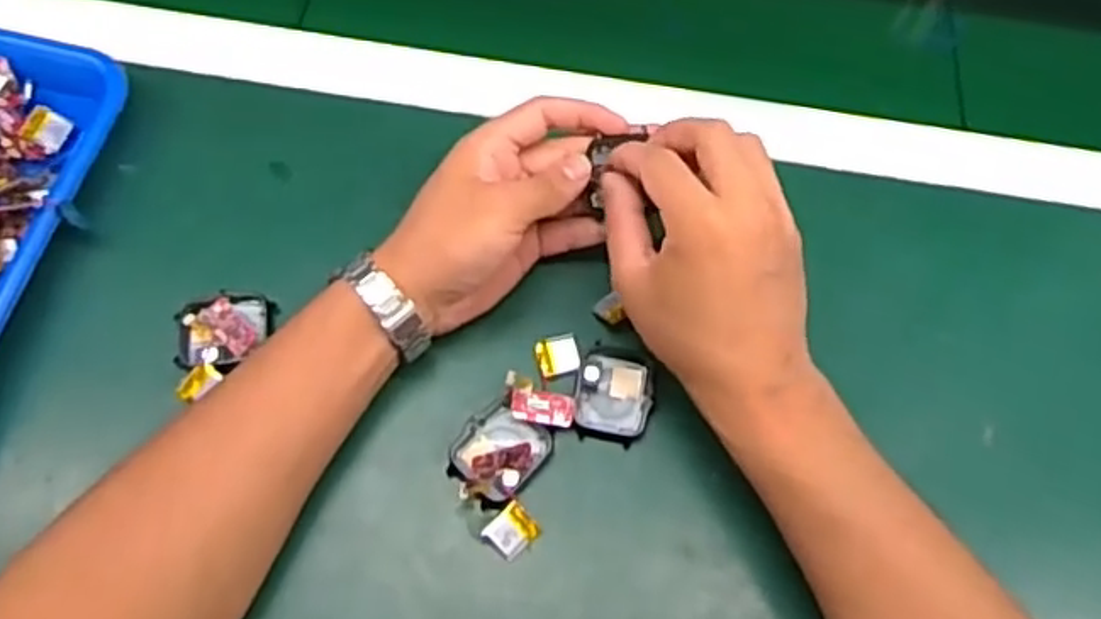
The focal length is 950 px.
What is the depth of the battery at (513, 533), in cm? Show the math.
Endpoints: (487, 543), (524, 507)
True size ≈ 2.4 cm
Size in the image = √((524 − 487)² + (543 − 507)²) = 52 px
Depth = focal length × true size ÷ size in the image = 950 × 2.4 ÷ 52 = 43.8 cm
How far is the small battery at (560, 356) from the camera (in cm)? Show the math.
Endpoints: (535, 361), (579, 350)
True size ≈ 2.3 cm
Size in the image = √((579 − 535)² + (361 − 350)²) = 45 px
Depth = focal length × true size ÷ size in the image = 950 × 2.3 ÷ 45 = 48.6 cm
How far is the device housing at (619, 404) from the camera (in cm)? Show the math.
Endpoints: (627, 351), (627, 448)
True size ≈ 4.8 cm
Size in the image = 448 − 351 = 97 px
Depth = focal length × true size ÷ size in the image = 950 × 4.8 ÷ 97 = 47.0 cm
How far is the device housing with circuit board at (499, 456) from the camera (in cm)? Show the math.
Endpoints: (521, 420), (467, 500)
True size ≈ 4.6 cm
Size in the image = √((521 − 467)² + (500 − 420)²) = 97 px
Depth = focal length × true size ÷ size in the image = 950 × 4.6 ÷ 97 = 45.1 cm
